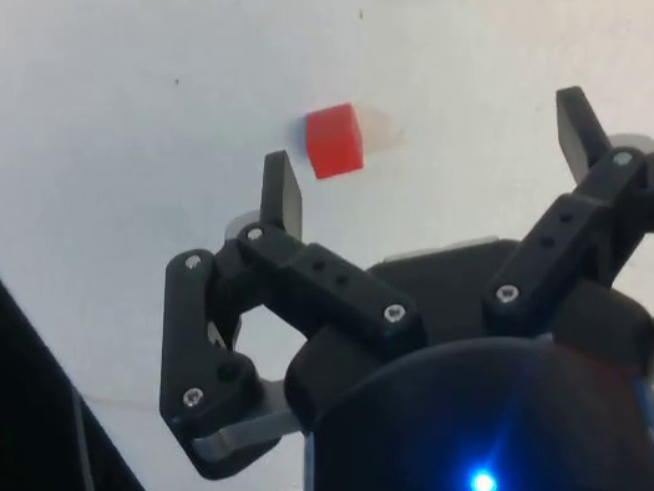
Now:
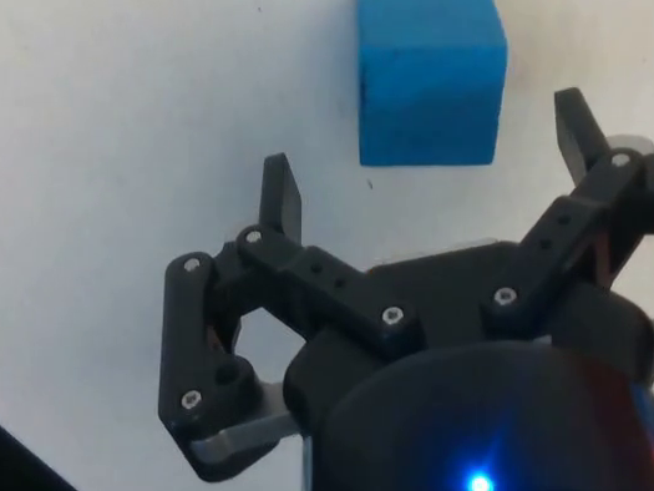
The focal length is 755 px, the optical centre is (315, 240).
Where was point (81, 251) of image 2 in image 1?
[87, 41]
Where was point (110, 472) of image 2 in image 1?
[52, 285]
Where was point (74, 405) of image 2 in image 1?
[36, 206]
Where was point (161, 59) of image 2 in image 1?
out of view
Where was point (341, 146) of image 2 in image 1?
out of view
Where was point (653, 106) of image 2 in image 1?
out of view
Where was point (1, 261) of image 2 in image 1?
[8, 38]
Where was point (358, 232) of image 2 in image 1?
[337, 64]
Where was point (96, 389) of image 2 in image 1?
[63, 191]
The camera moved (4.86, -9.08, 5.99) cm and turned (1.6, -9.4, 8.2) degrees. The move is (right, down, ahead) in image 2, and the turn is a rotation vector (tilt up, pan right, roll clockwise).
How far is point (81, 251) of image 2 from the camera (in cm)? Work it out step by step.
Match in image 1: (87, 41)
Lens distortion: small
With the camera's turn undone = (87, 41) rotated by (-1.6, 9.4, -8.2) degrees = (194, 95)
Disparity in y = 95 − 251 = -156 px
Pixels from centre = 95 − 240 = -145 px
Depth = (focal length × move down − pixels from centre × move ahead) ÷ disparity = (755 × (-9.08) − (-145) × 5.99) ÷ (-156) = (-6855.4 − (-868.55)) ÷ (-156) = -5986.85 ÷ (-156) = 38.4 cm
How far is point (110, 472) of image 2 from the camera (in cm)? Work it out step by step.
Match in image 1: (52, 285)
Lens distortion: small
With the camera's turn undone = (52, 285) rotated by (-1.6, 9.4, -8.2) degrees = (194, 331)
Disparity in y = 331 − 472 = -141 px
Pixels from centre = 331 − 240 = 91 px
Depth = (focal length × move down − pixels from centre × move ahead) ÷ disparity = (755 × (-9.08) − 91 × 5.99) ÷ (-141) = (-6855.4 − 545.09) ÷ (-141) = -7400.49 ÷ (-141) = 52.5 cm
